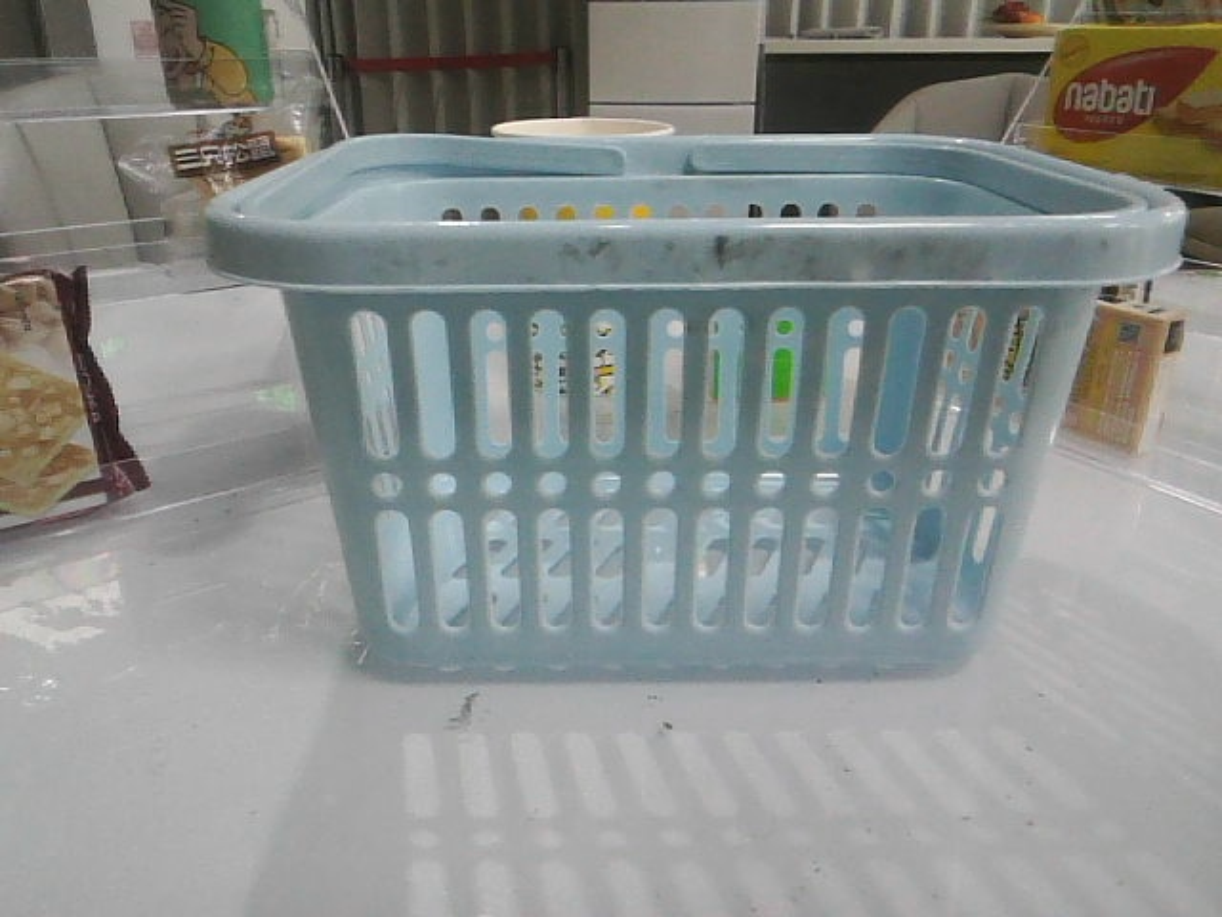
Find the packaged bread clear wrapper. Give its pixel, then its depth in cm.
(172, 165), 54.9 cm
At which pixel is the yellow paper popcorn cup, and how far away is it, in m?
(564, 125), 0.680 m
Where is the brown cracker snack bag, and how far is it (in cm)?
(65, 453), 47.4 cm
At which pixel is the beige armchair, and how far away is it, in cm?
(1001, 106), 162.9 cm
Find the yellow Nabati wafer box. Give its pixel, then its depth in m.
(1146, 98), 0.583 m
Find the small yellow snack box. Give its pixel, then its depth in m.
(1110, 396), 0.543 m
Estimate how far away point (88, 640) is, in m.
0.39
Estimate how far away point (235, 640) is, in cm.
39.5
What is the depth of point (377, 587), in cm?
34.7
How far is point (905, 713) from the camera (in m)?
0.35
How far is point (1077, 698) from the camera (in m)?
0.36
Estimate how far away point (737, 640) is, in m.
0.36
